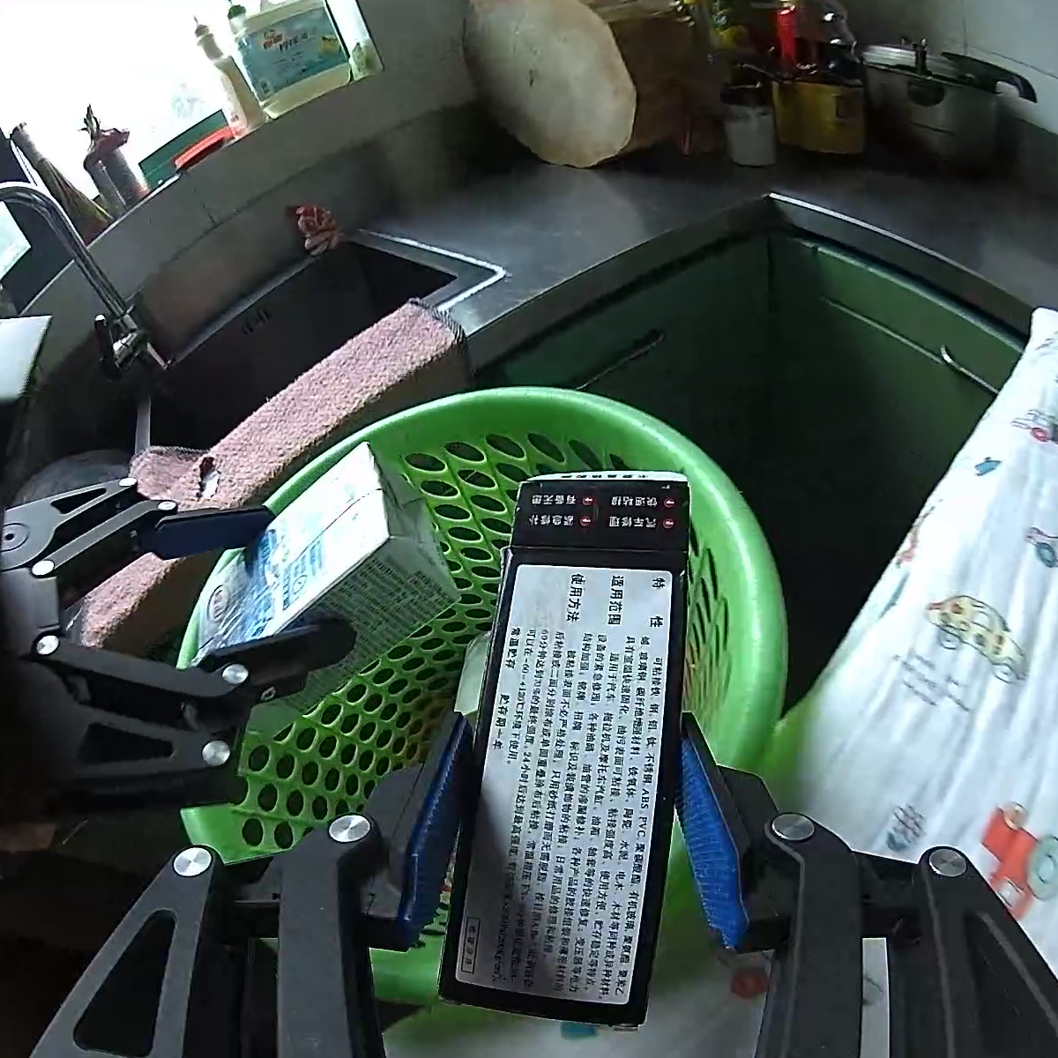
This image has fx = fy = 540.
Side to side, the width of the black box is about 1.6 inches.
